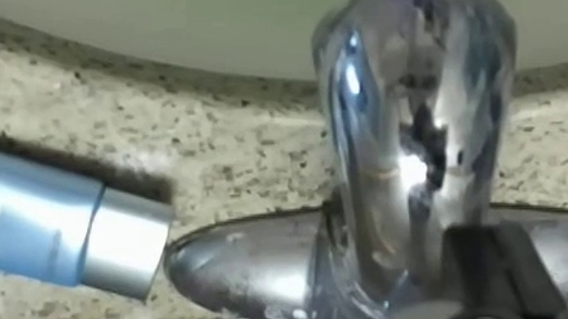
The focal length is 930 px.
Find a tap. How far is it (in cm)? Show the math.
Location: (417, 43)
Edge pixels: (334, 152), (500, 141)
Apparent size = √((500 − 334)² + (152 − 141)²) = 166 px
True size ≈ 3.5 cm
Distance = focal length × true size ÷ apparent size = 930 × 3.5 ÷ 166 = 19.6 cm
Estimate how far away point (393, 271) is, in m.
0.21
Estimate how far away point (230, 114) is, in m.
0.28
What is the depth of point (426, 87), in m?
0.18
